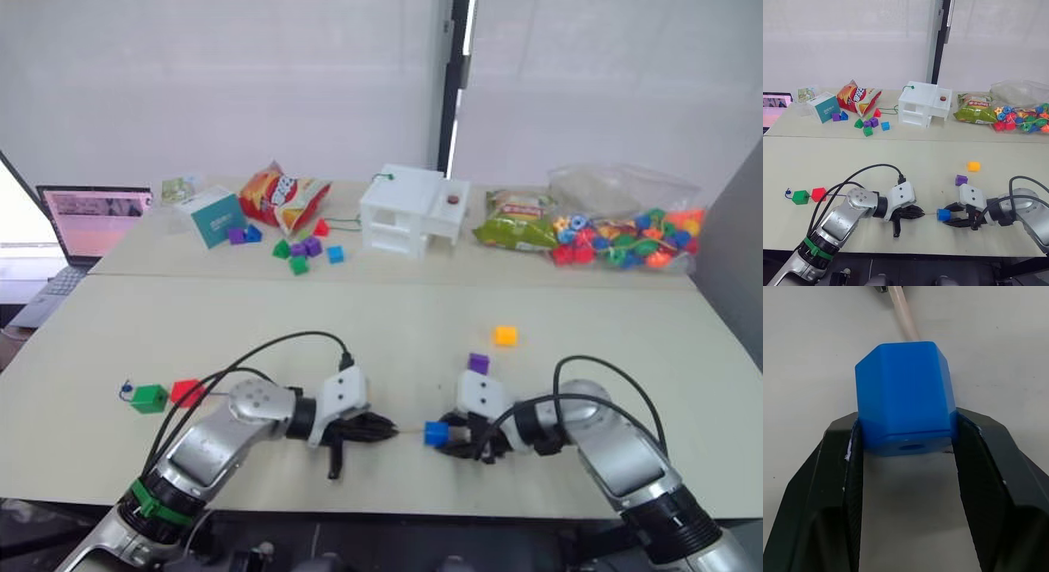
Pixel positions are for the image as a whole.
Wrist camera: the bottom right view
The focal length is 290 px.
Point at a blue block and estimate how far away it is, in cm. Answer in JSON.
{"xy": [905, 396], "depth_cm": 8.0}
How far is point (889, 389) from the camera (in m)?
0.080
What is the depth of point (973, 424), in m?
0.078
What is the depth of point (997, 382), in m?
0.108
